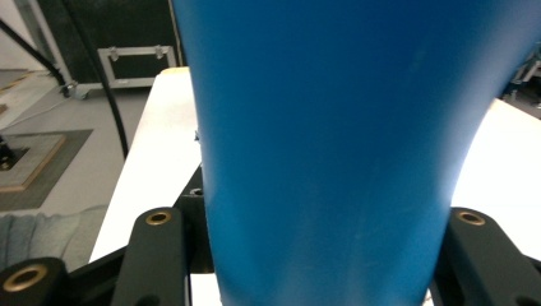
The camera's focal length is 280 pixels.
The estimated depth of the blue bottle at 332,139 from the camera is 42 mm.
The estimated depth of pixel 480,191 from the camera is 269 mm.
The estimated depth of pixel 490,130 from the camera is 358 mm.
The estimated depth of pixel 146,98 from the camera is 1893 mm.
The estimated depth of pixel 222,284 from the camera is 75 mm.
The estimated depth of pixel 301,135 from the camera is 43 mm.
